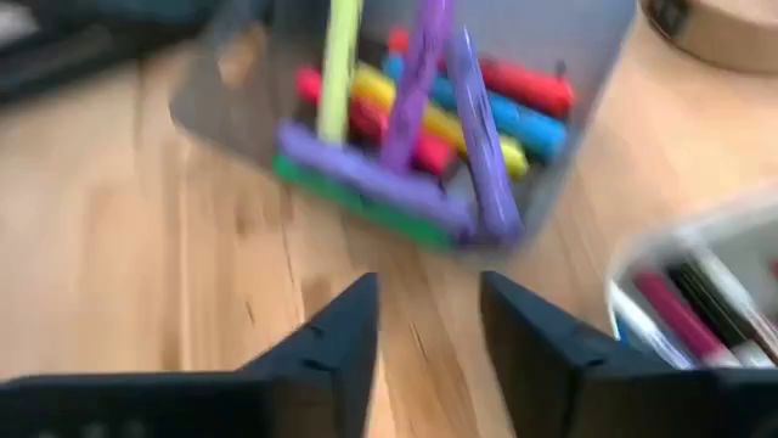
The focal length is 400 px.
Switching this landscape shot to portrait by rotating it 90 degrees to the left, is the thin purple plastic marker at (503, 226) below or above the yellow marker at (371, 84)? above
Which way would you flick the yellow marker at (371, 84), right or left from the camera's view, to widen its gap to the thin purple plastic marker at (503, 226)? left
If paint floods the photo upward from the bottom, does the yellow marker at (371, 84) stay clear of it longer than the thin purple plastic marker at (503, 226)? yes
